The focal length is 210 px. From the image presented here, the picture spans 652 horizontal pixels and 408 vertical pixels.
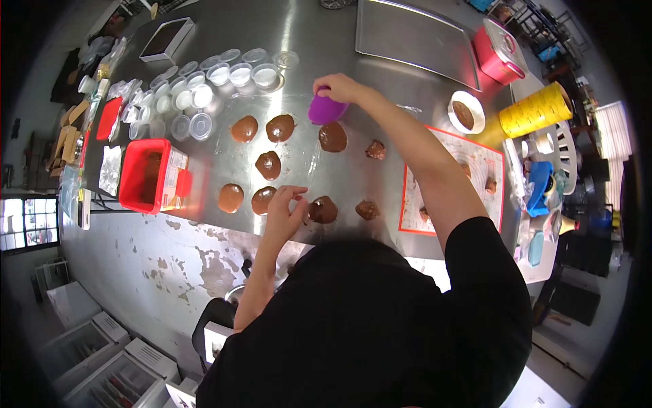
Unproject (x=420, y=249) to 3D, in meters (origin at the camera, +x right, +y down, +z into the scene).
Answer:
(0.276, 0.113, 0.514)

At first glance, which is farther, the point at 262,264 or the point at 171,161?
the point at 171,161

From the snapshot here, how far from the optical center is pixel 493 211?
0.500 meters

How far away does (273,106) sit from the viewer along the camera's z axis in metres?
0.513

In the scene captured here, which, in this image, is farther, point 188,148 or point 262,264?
point 188,148

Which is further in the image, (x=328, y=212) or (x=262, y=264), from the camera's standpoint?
(x=328, y=212)

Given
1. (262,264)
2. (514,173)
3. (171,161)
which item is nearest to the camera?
(262,264)

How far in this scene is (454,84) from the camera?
506 millimetres

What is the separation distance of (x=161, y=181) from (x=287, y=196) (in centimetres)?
32.3

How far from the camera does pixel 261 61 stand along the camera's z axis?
50.5cm

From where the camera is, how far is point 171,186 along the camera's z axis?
444 millimetres

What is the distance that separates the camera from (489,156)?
49.9 cm

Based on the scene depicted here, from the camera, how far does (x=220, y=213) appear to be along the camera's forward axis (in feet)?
1.669

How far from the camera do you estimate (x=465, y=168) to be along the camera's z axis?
0.475m

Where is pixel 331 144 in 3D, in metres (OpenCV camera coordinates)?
(0.031, -0.156, 0.505)

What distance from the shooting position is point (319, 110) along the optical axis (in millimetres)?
469

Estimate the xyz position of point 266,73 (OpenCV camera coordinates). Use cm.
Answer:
(-14.4, -36.5, 46.8)

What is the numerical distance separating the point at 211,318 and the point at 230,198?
0.579 m

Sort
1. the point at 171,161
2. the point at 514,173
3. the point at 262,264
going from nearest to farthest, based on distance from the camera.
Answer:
the point at 262,264, the point at 171,161, the point at 514,173

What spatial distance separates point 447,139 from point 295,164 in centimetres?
44.7

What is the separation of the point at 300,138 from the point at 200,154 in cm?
29.6

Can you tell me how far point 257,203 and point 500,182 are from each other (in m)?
0.770

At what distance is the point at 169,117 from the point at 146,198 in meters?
0.324
